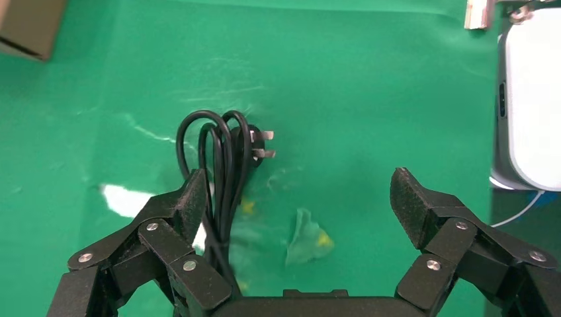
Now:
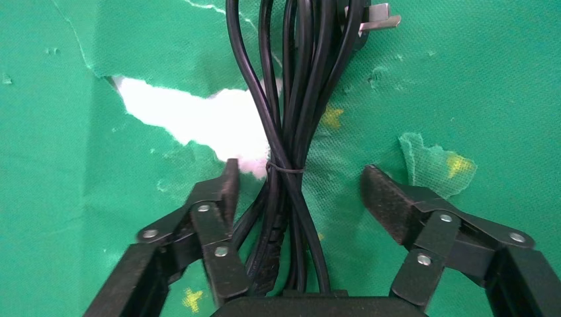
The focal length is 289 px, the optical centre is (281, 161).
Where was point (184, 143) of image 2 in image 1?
hidden
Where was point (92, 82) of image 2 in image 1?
[85, 190]
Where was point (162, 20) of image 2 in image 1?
[136, 148]
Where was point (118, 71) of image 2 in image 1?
[104, 181]
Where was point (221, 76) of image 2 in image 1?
[174, 182]
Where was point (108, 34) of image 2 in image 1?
[98, 157]
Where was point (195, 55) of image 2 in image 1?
[158, 170]
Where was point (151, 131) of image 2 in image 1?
[126, 221]
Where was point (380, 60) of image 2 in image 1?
[272, 172]
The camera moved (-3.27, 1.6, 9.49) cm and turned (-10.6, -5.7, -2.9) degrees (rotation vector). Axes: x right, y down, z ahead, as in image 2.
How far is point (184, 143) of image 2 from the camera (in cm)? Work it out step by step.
Match in image 1: hidden, so can't triangulate
Depth by eye: about 17.1 cm
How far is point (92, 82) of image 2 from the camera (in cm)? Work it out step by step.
Match in image 1: (85, 190)
Lens distortion: small
Corrected for the turn = (85, 190) rotated by (10.6, 5.7, 2.9) degrees = (124, 128)
Shift in y = 128 - 82 = 46 px
Pixels from centre = 128 - 161 = -33 px
Depth = (focal length * move down - pixels from centre * move ahead) / shift = (289 * 1.6 - (-33) * 9.49) / 46 = (462.4 - (-313.17)) / 46 = 775.57 / 46 = 16.9 cm
